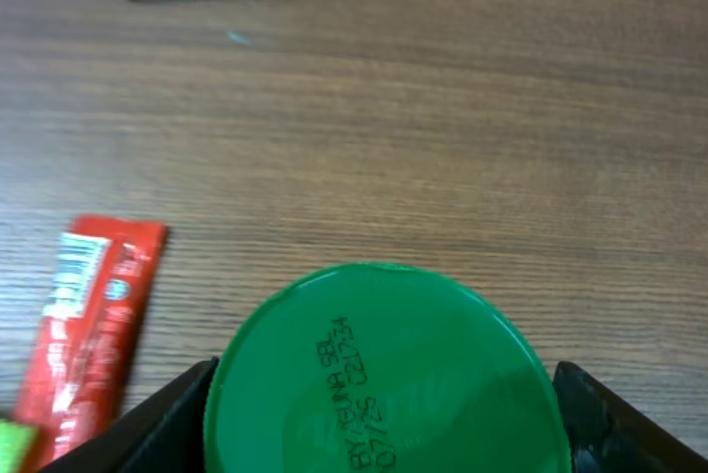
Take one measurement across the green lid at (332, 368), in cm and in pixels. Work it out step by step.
Actual span ≈ 5.4 cm
Edge pixels: (217, 368), (542, 368)
Span in the image = 542 - 217 = 325 px
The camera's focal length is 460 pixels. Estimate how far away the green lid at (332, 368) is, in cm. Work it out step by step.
Distance = focal length * actual span / span in the image = 460 * 5.4 / 325 = 7.6 cm
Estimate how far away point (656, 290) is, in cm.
20.6
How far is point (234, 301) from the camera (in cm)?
18.3
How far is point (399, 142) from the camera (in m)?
0.222
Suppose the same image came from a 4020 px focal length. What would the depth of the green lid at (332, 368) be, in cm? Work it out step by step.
Distance = focal length * actual span / span in the image = 4020 * 5.4 / 325 = 66.8 cm
